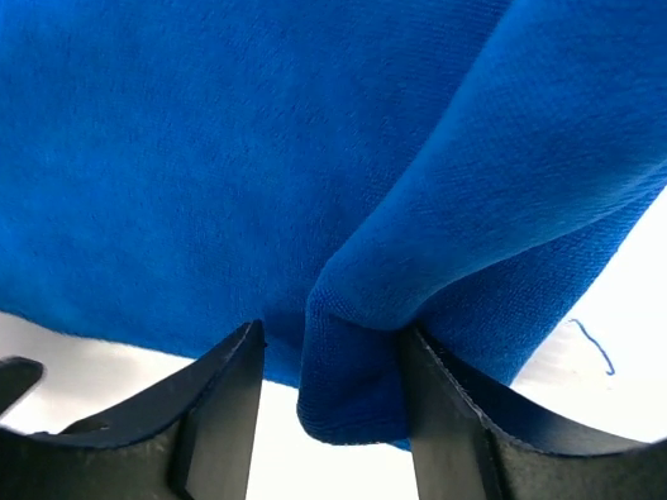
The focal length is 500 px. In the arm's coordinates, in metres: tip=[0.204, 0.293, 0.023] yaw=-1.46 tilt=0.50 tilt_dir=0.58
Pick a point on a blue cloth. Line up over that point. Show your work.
Blue cloth: pixel (175, 153)
Where the gripper would land: (330, 334)
Offset right in the image ≈ -0.043 m
Offset up in the image ≈ 0.053 m
Image right, in the arm's axes = (cos(yaw), sin(yaw)) = (cos(-1.46), sin(-1.46)) = (0.111, -0.994)
Image up, in the arm's axes = (-sin(yaw), cos(yaw)) = (0.994, 0.111)
Move = offset right × image right + offset up × image up = -0.043 × (0.111, -0.994) + 0.053 × (0.994, 0.111) = (0.048, 0.049) m
Goal = tip + move = (0.204, 0.293) + (0.048, 0.049) = (0.252, 0.342) m
Length of the move = √(0.048² + 0.049²) = 0.069 m
Lined up before moving (within 0.02 m)? 0.069 ≥ 0.02, so no
